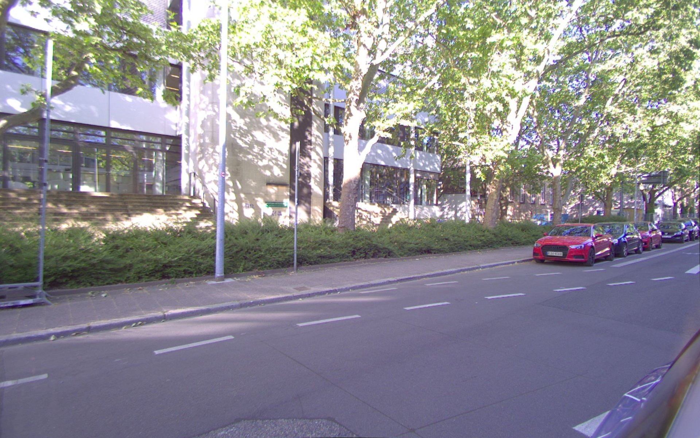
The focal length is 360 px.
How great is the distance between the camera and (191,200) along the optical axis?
15.9 meters

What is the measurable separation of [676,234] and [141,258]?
31520 mm

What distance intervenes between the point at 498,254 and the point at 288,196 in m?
10.2

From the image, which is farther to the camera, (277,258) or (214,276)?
(277,258)

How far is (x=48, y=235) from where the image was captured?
704cm

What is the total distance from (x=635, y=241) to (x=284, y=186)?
638 inches

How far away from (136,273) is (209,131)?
10676 millimetres

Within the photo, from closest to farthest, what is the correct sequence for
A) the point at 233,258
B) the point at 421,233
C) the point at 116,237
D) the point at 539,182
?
the point at 116,237 → the point at 233,258 → the point at 421,233 → the point at 539,182

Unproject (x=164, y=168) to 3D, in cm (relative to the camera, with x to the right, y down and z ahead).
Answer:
(-1004, -247, 2016)

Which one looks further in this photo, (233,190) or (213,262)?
(233,190)

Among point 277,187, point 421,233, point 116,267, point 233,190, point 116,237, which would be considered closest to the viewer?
point 116,267

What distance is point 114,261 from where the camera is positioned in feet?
23.6

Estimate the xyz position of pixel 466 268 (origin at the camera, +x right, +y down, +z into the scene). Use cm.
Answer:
(370, 158, 1101)

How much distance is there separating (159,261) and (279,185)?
11.0 m

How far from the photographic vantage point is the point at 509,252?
14.9 metres

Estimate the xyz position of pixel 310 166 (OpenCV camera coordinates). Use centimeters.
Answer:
(-187, -247, 1937)

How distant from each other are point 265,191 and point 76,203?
750 cm

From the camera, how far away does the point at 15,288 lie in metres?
5.59

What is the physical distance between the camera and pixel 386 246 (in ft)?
38.4

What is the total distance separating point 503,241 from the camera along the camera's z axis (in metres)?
16.5

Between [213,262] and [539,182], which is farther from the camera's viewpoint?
[539,182]

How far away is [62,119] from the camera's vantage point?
16493mm

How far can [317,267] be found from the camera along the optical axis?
9846mm
